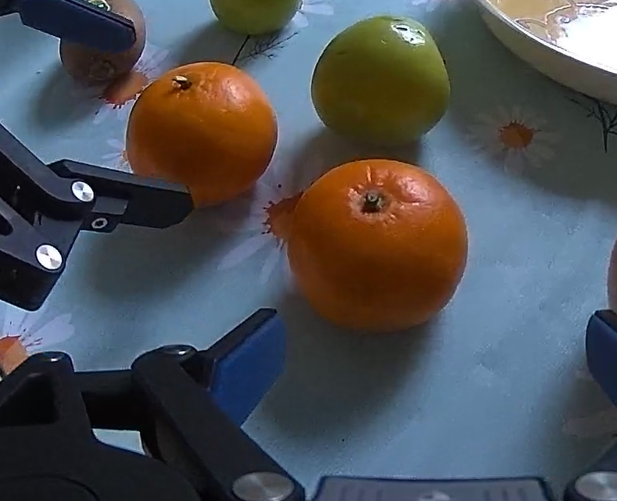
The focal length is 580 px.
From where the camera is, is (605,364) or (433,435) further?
(433,435)

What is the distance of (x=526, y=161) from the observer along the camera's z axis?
230mm

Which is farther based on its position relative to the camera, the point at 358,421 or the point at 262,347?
the point at 358,421

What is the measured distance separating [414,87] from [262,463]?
174 mm

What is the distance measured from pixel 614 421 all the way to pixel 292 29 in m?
0.25

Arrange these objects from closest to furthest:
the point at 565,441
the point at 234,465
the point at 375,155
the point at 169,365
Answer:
1. the point at 234,465
2. the point at 169,365
3. the point at 565,441
4. the point at 375,155

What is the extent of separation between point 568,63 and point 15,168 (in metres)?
0.21

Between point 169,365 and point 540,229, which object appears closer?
point 169,365

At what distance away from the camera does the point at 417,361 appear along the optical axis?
19.0 cm

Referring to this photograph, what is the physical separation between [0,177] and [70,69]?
0.559 ft

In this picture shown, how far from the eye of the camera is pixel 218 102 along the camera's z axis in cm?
20.7

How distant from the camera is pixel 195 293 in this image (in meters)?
0.22

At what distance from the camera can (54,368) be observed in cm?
9.2

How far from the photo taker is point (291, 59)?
0.29 m

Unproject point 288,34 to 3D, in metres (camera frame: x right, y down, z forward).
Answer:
(-0.013, -0.116, 0.302)

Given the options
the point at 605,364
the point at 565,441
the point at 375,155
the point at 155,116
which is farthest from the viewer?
the point at 375,155

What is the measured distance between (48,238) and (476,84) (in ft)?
0.67

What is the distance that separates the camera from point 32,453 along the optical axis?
0.07 m

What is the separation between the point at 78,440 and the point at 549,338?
0.531 feet

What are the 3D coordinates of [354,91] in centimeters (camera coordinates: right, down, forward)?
(1.7, -6.1, 21.8)

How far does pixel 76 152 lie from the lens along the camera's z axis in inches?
10.67

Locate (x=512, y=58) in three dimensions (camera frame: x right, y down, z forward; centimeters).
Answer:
(10.0, -9.6, 26.7)

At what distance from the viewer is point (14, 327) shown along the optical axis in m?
0.21
